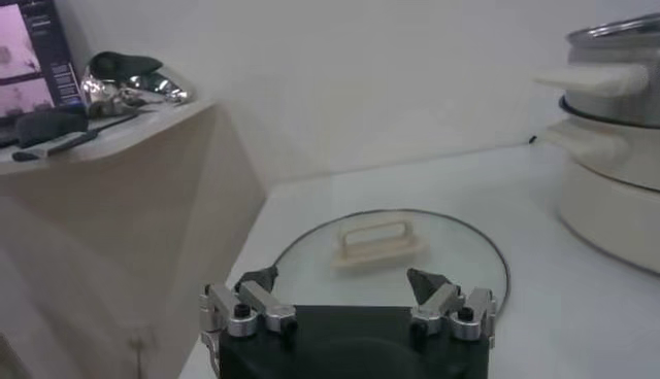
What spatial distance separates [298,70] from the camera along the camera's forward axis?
64.2 centimetres

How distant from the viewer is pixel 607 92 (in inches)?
11.17

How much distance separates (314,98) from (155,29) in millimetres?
316

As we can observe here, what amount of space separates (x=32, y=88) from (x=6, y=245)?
0.46 m

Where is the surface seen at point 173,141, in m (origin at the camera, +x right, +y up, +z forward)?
(-0.331, 0.104, 0.710)

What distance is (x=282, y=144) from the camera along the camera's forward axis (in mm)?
706

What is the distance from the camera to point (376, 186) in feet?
2.06

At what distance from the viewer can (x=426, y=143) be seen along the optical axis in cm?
69.1

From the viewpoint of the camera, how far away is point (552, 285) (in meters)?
0.34

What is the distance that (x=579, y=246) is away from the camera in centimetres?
38.7

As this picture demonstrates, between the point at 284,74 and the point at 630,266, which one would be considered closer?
the point at 630,266

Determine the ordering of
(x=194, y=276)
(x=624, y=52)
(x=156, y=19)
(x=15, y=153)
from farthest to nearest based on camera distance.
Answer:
(x=194, y=276) > (x=156, y=19) > (x=15, y=153) > (x=624, y=52)

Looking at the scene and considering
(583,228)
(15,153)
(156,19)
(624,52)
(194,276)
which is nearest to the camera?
(624,52)

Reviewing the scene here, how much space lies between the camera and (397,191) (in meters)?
0.60

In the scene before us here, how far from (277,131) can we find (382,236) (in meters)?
0.38

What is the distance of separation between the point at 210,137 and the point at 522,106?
624 mm

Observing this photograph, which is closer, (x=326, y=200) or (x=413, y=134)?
(x=326, y=200)

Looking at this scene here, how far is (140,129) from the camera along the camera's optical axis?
428mm

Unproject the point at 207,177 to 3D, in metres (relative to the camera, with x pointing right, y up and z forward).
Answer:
(-0.271, 0.030, 0.742)

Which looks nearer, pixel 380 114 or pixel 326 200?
pixel 326 200

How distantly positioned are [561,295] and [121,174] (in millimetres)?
816

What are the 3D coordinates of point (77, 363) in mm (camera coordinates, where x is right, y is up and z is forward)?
(-764, -518, 1012)

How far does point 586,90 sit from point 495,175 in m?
0.30
